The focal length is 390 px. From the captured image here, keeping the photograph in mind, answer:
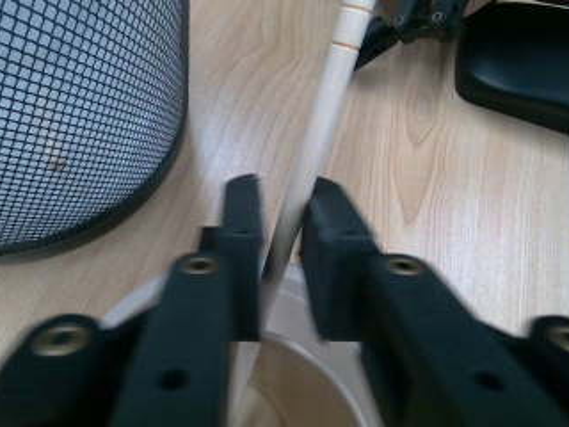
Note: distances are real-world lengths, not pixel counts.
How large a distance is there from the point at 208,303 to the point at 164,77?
13.0 cm

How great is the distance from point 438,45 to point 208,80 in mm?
174

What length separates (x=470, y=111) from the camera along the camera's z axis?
0.273 m

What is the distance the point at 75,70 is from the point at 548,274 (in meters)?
0.254

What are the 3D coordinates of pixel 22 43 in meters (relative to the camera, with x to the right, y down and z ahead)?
(-0.069, -0.045, 0.095)

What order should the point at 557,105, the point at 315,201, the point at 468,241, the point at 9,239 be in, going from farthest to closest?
1. the point at 557,105
2. the point at 468,241
3. the point at 9,239
4. the point at 315,201

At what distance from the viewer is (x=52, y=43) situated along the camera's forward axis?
0.101 m

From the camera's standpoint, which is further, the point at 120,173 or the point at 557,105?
the point at 557,105

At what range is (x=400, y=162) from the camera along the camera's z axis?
247 mm

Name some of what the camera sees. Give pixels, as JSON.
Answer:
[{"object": "chopstick", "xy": [313, 141]}]

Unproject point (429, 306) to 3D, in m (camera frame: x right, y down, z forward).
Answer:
(0.024, 0.015, 0.066)

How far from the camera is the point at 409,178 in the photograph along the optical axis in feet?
0.797

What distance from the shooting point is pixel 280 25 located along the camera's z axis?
0.941 feet

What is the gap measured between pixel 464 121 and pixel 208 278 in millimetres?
251

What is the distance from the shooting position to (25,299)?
180mm

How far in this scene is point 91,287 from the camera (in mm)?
188

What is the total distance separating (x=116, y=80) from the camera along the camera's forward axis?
0.436 ft

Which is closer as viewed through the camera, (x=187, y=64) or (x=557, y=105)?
(x=187, y=64)
